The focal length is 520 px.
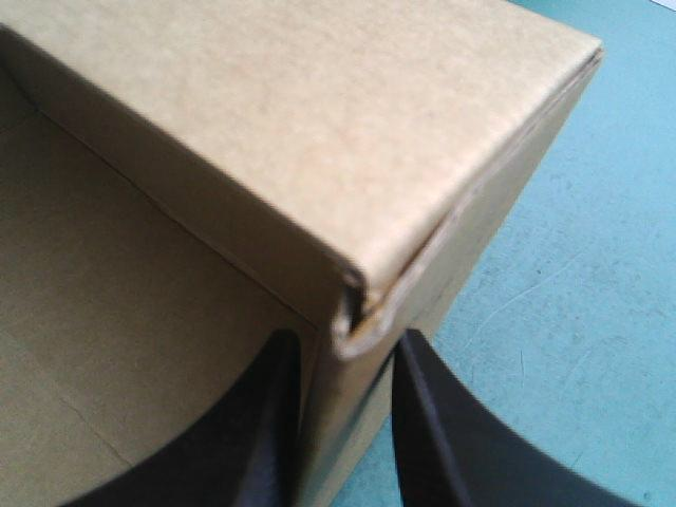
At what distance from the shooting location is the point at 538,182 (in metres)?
0.34

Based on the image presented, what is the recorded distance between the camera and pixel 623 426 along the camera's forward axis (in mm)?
258

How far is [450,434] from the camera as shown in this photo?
0.08 meters

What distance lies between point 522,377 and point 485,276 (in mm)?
58

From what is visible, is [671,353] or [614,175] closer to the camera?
[671,353]

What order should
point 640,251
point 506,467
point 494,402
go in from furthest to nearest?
point 640,251, point 494,402, point 506,467

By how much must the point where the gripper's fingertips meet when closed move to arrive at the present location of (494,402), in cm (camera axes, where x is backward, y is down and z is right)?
(-13.6, 5.4, 7.7)

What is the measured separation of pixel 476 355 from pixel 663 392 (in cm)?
9.6

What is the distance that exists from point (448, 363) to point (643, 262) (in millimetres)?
140

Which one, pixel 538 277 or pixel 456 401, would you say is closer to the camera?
pixel 456 401

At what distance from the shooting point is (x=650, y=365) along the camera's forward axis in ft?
0.91

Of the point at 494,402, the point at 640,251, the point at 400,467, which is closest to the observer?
the point at 400,467

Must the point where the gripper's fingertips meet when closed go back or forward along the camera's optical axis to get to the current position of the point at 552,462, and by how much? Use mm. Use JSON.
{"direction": "back", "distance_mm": 53}

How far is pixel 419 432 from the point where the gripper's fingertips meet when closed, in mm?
39

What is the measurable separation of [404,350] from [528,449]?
3.5 centimetres

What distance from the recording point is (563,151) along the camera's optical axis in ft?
1.16

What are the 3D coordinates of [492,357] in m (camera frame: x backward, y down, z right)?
(-0.271, 0.067, 0.081)

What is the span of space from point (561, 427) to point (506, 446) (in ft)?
0.69

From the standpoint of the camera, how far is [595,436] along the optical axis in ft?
0.83

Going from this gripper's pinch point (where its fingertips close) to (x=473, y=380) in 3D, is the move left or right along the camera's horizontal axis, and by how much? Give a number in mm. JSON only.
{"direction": "right", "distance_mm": 68}

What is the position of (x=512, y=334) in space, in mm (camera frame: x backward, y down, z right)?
(-279, 56, 94)

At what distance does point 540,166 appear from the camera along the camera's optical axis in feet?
1.13

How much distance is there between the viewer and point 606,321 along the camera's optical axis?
28.8 cm

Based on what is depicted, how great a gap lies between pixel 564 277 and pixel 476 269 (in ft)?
0.17

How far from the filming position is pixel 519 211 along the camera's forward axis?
324 millimetres

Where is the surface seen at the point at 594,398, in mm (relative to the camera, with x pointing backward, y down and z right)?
(-264, 85, 129)

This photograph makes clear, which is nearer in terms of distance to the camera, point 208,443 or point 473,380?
point 208,443
